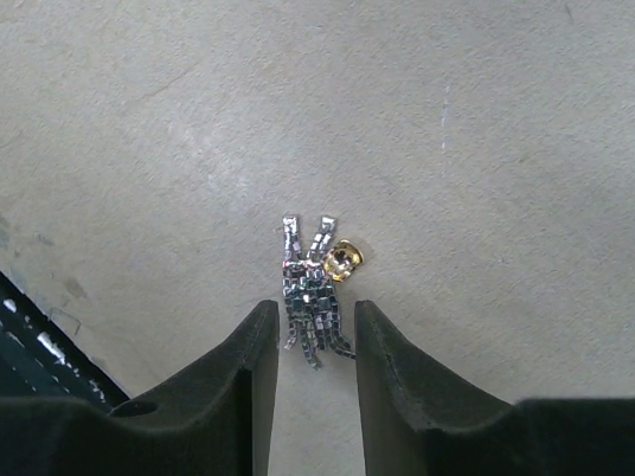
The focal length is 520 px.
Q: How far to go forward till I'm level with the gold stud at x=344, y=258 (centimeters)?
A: 1.5
